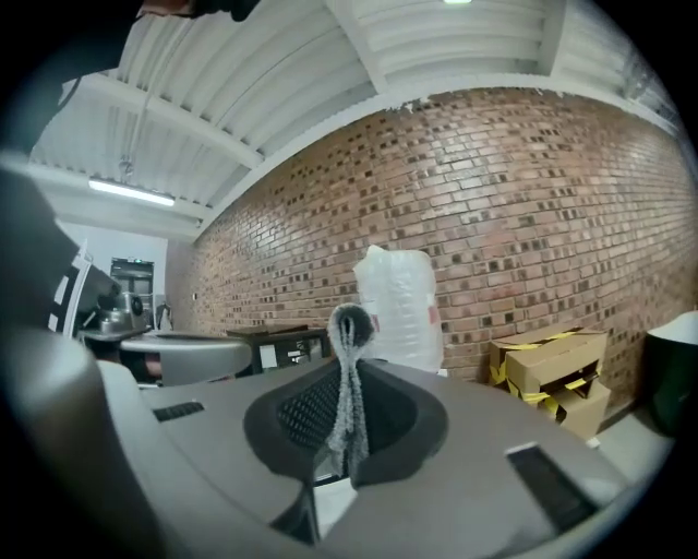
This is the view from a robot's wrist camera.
* **grey cloth pixel:** (349, 385)
* **deeper of point (445, 298) and point (268, 157):** point (268, 157)
* **point (262, 299) or point (358, 413) nearer camera:** point (358, 413)
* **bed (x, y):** bed not visible
